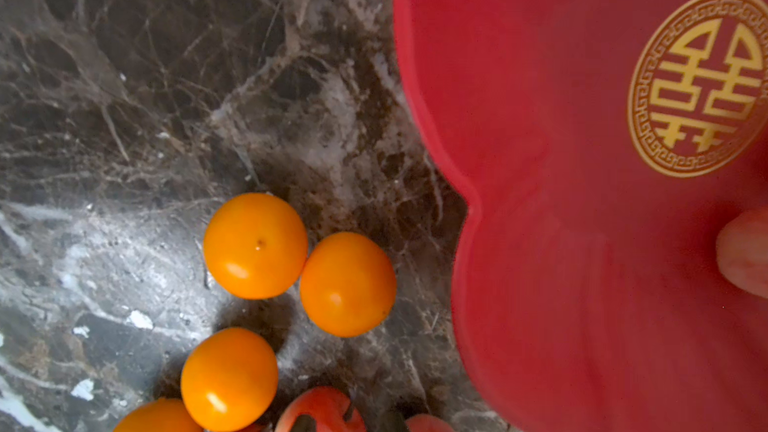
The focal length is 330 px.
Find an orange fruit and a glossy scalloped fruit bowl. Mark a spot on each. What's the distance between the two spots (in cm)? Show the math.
Orange fruit: pixel (254, 238), depth ≈ 9.8 cm
Glossy scalloped fruit bowl: pixel (616, 347), depth ≈ 11.6 cm
Difference in the image plane ≈ 12.7 cm
Depth difference = 11.6 - 9.8 = 1.8 cm
Straight-line distance = √(difference in the image plane² + depth difference²) = √(12.7² + 1.8²) = 12.8 cm
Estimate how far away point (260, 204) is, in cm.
10.2
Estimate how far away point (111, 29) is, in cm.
10.7
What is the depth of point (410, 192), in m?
0.127
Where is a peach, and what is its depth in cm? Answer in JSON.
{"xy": [323, 403], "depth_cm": 12.8}
